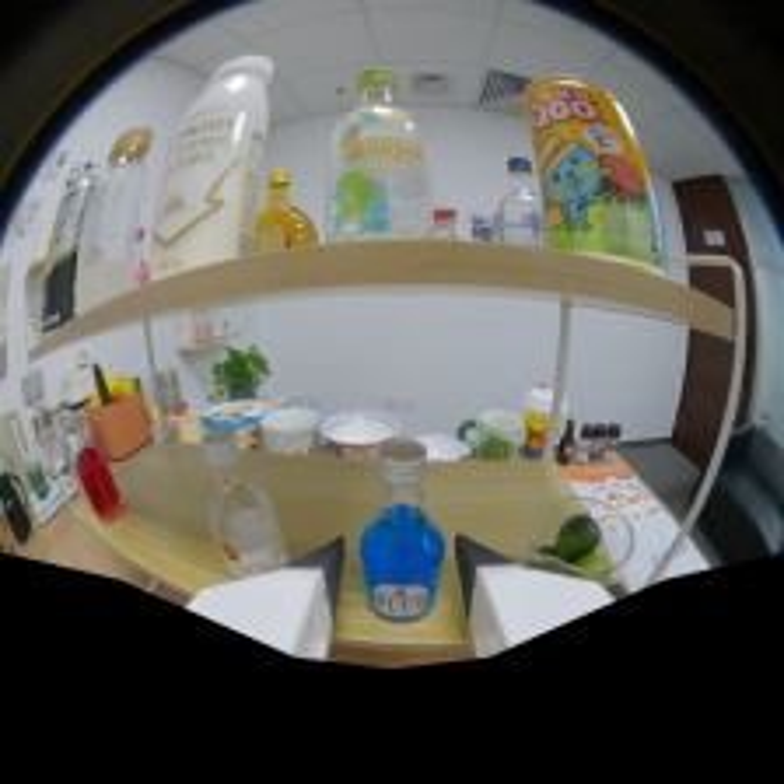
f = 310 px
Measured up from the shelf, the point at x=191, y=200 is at 205 millimeters.
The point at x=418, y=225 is 182 millimeters above the shelf.
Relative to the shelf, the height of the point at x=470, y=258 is 167 millimeters.
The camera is 158 millimeters above the shelf.
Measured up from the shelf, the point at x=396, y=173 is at 200 millimeters.
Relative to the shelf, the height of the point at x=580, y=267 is 168 millimeters.
